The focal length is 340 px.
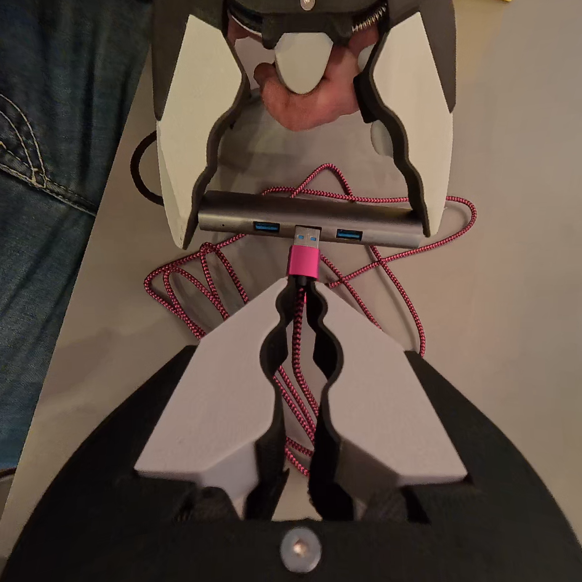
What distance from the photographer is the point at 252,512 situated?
0.659 feet

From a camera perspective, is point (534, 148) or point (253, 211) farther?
point (534, 148)

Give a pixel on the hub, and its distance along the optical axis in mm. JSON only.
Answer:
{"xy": [310, 219], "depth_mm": 171}

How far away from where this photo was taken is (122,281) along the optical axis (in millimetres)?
235

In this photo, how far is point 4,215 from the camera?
25.6 centimetres

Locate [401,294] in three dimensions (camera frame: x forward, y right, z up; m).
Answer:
(0.257, 0.085, -0.004)

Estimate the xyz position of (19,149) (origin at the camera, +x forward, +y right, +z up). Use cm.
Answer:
(25.6, -19.3, 9.9)

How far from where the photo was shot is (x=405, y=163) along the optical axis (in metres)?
0.164

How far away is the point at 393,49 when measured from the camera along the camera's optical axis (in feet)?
0.489

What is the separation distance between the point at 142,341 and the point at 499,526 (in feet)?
0.713

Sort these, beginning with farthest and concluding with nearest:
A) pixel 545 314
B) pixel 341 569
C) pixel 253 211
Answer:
pixel 545 314, pixel 253 211, pixel 341 569

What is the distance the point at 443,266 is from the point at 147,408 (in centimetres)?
25.1

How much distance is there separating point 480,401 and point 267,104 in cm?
24.5

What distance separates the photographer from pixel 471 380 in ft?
0.801

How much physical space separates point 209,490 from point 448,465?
45 millimetres

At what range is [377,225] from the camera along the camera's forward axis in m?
0.172

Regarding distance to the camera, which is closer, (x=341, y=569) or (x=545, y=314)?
(x=341, y=569)

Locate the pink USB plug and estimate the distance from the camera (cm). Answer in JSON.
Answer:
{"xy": [304, 259], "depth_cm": 15.8}

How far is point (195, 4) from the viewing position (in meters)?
0.143
